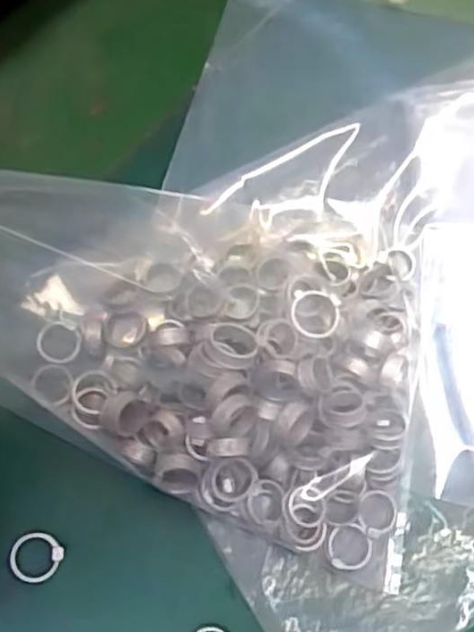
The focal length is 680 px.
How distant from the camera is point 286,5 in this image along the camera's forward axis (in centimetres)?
48.3

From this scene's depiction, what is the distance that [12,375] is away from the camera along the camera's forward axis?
386mm

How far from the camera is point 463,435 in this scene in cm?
41.1

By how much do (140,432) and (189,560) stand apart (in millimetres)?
76

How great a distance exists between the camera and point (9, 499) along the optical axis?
0.37 meters

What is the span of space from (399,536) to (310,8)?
1.148ft

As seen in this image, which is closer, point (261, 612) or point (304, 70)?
point (261, 612)

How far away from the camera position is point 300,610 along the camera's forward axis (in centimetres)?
37.6

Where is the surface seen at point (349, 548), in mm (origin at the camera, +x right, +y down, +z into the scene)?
(65, 136, 394)

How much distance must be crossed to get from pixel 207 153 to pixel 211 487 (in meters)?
0.22

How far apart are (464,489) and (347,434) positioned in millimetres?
87

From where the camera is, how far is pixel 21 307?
394 millimetres

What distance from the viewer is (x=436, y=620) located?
1.264ft

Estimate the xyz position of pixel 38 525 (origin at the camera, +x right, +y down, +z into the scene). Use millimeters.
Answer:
(-110, 116, 366)

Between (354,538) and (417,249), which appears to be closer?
(354,538)

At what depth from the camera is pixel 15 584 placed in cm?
35.7

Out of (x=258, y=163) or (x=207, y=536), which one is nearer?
(x=207, y=536)

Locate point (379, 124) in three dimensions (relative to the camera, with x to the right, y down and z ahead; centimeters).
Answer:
(9.3, -12.5, 46.6)

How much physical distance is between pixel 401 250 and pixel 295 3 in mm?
188

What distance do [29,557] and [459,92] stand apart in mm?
394

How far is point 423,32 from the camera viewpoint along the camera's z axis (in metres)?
0.48
